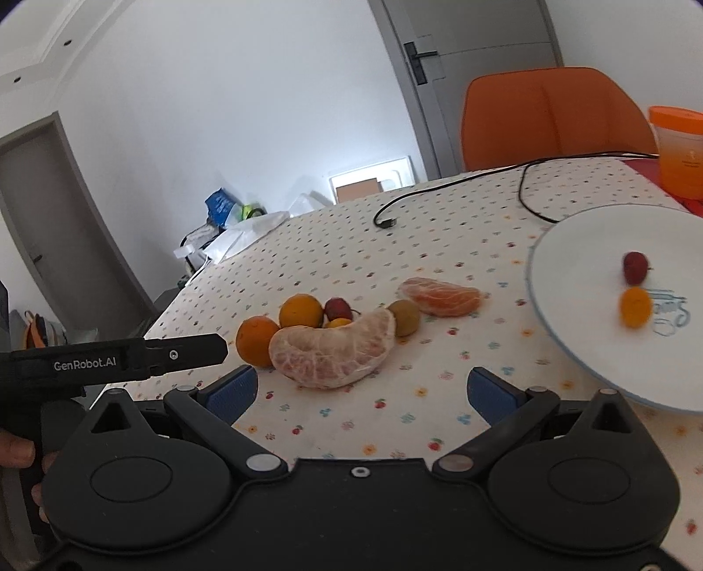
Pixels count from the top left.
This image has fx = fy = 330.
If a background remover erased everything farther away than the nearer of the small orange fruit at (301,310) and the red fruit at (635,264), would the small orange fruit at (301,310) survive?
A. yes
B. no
B.
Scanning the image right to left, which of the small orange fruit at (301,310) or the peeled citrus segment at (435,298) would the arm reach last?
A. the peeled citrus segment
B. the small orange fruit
B.
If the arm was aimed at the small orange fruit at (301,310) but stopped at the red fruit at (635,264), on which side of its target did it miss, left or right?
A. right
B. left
A.
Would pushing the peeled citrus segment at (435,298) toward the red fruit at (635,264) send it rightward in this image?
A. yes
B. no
A.
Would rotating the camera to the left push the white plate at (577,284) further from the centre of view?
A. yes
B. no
A.
